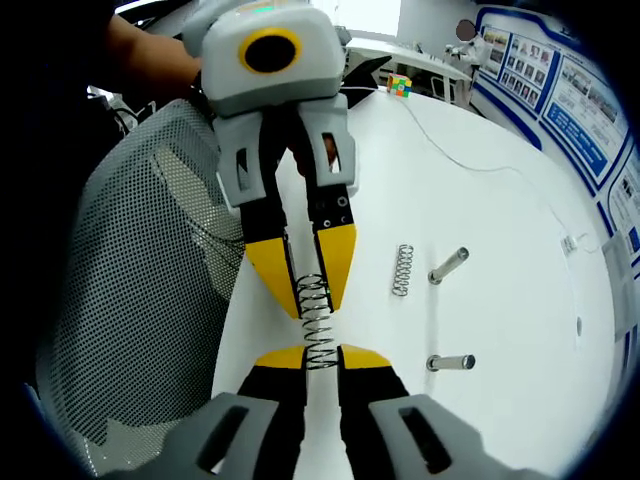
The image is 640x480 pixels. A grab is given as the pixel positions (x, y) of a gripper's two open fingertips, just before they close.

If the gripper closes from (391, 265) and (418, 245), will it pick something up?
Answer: Yes

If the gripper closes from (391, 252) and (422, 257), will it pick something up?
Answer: No

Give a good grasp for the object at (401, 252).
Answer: [[392, 245], [417, 259]]

